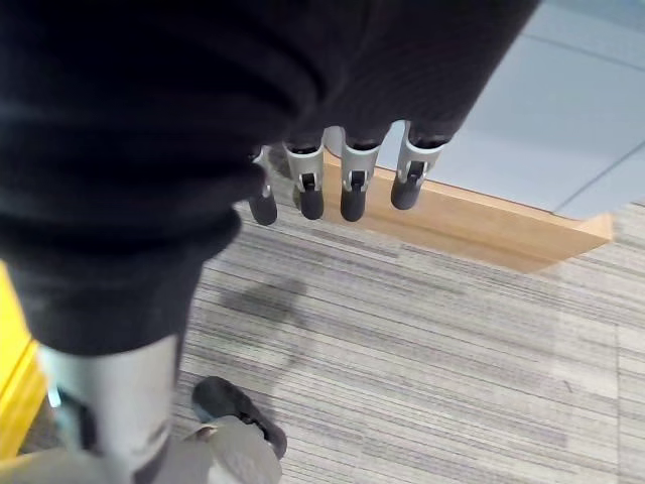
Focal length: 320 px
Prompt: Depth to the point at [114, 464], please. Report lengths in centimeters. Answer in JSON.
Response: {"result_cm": 9.8}

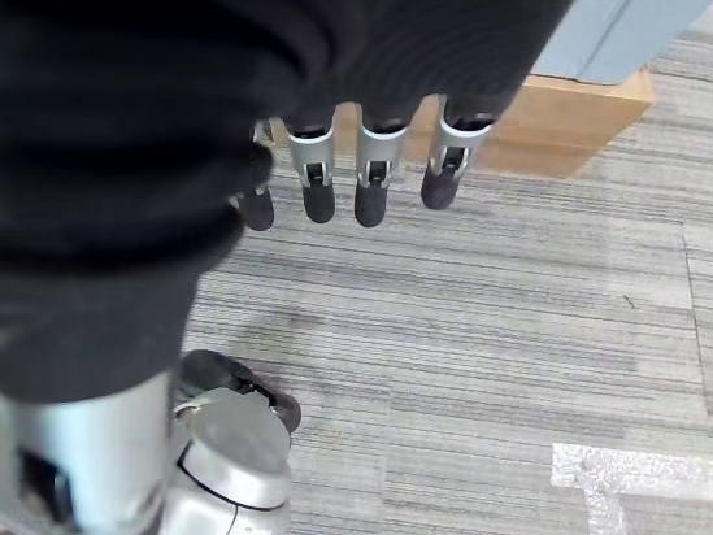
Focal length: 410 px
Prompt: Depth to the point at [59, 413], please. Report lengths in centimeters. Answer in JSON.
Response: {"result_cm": 7.4}

